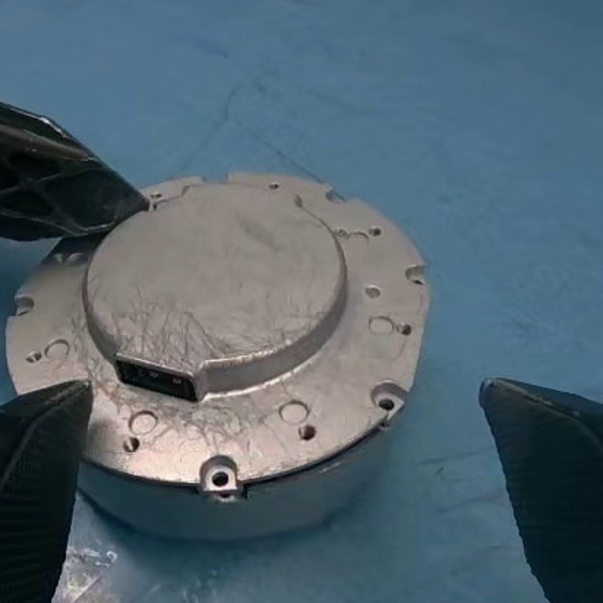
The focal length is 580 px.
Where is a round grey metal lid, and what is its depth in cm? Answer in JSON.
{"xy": [243, 324], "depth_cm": 11.5}
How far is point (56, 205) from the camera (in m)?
0.13
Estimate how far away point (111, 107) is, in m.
0.25
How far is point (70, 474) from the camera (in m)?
0.09
